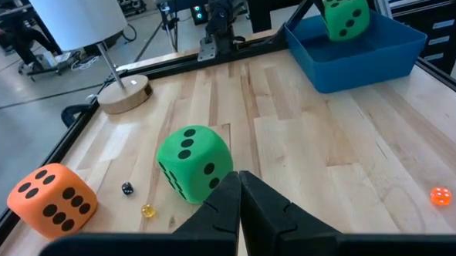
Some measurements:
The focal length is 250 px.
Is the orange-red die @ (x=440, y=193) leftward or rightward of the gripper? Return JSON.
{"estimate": "right"}
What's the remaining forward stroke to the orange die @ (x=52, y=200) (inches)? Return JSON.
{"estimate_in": 7.0}
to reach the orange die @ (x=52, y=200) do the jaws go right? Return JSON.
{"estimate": false}
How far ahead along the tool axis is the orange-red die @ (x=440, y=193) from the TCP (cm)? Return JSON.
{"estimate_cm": 13.3}
